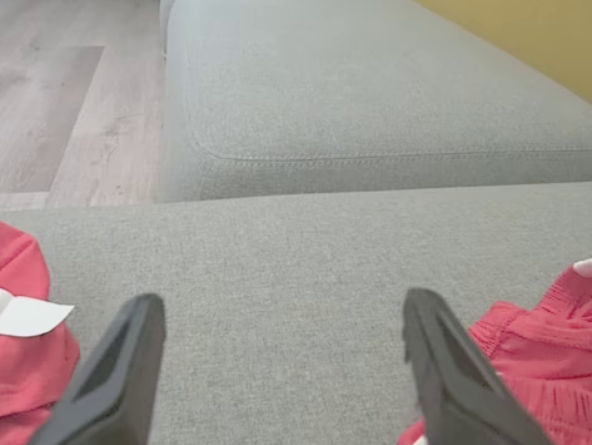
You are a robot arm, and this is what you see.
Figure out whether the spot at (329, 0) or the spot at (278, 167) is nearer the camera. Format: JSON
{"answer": "spot at (278, 167)"}
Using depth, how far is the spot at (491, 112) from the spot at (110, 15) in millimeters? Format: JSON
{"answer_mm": 2544}
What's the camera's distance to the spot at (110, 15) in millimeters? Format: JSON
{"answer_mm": 2879}
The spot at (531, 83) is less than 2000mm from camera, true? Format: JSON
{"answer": true}
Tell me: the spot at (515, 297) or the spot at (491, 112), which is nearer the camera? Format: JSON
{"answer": "spot at (515, 297)"}
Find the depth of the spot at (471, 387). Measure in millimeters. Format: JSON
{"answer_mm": 81}
